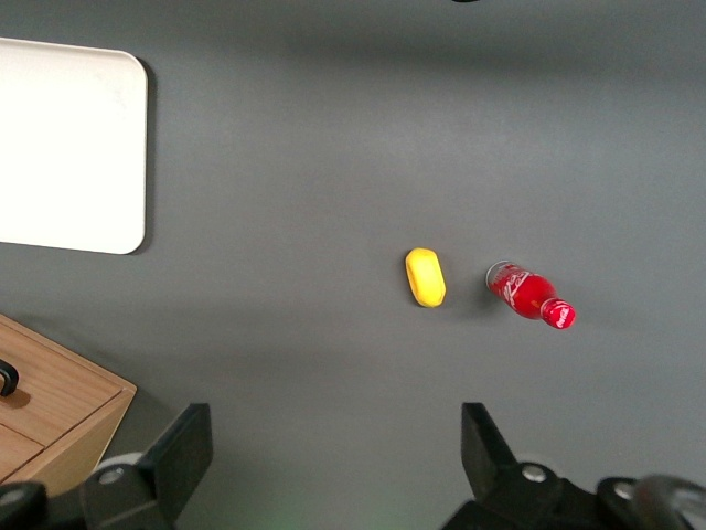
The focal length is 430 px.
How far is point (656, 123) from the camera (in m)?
0.558
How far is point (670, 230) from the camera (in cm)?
58.2
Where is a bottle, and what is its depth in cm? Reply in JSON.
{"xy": [527, 293], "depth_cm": 47.0}
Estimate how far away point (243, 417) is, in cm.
62.6
